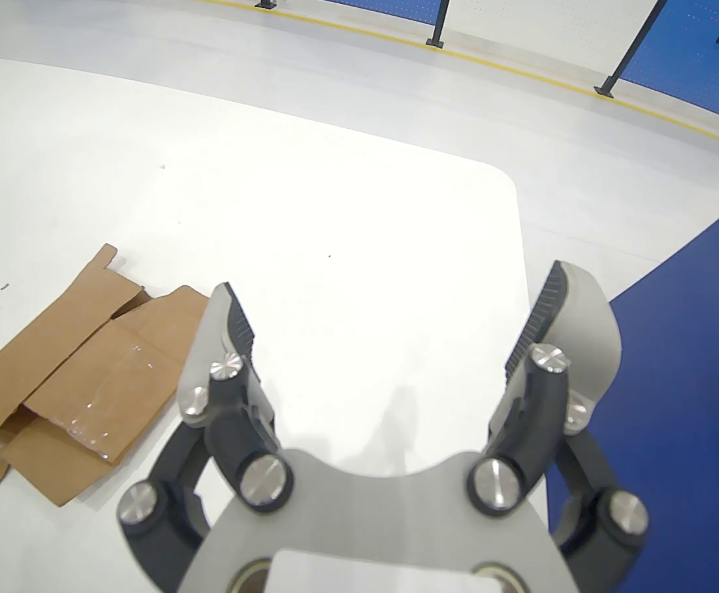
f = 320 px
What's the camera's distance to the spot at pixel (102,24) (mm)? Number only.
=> 1978
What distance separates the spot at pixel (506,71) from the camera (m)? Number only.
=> 2.319
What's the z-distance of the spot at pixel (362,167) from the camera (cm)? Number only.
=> 44.3
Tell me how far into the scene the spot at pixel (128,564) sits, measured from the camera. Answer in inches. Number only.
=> 8.1
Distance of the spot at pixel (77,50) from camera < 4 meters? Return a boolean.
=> True
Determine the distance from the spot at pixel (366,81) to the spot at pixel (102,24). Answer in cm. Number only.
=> 198.6
